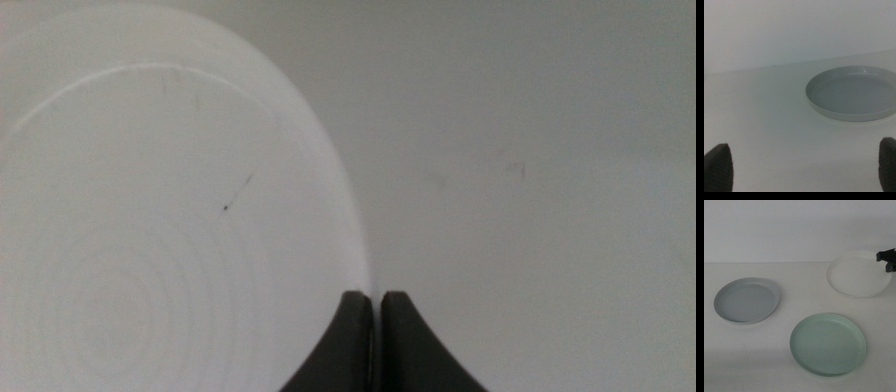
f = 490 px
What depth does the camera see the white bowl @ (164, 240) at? 162 millimeters
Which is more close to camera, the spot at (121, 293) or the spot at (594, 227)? the spot at (121, 293)
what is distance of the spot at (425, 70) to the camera 251 millimeters
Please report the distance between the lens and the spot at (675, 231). 210 millimeters
